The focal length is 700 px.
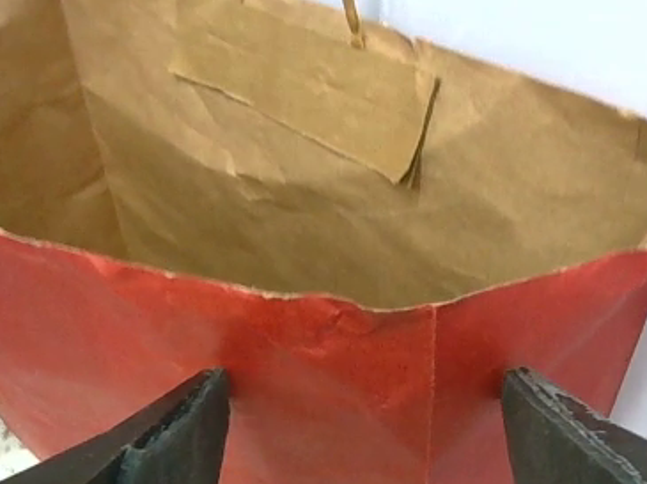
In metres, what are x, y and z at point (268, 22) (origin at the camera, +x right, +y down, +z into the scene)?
(-0.022, -0.088, 0.289)

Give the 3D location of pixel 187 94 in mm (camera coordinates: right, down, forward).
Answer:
(-64, -69, 341)

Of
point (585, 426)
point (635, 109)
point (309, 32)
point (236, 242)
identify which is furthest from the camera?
point (236, 242)

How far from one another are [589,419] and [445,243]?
0.160 metres

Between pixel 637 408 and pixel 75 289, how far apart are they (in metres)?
0.193

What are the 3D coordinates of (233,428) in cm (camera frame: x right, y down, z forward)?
(-2.1, 4.4, 16.2)

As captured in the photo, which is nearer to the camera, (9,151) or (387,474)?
(387,474)

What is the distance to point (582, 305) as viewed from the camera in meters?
0.149

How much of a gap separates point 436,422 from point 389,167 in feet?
0.501

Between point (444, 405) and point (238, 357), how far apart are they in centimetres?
4.2

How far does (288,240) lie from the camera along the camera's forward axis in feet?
1.083

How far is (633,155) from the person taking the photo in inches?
7.88

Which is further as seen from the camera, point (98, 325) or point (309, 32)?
point (309, 32)

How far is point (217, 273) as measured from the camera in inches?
15.13

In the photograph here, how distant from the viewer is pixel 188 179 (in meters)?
0.362

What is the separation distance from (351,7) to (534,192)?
0.323ft

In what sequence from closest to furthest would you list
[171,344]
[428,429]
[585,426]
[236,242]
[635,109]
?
[585,426], [428,429], [171,344], [635,109], [236,242]

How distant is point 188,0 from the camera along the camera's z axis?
0.318 m

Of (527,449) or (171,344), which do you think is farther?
(171,344)

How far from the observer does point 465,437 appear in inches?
5.32

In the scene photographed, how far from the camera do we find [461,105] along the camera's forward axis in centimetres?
23.8

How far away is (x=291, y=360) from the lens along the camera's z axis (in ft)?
0.422

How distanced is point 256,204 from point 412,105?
4.31 inches
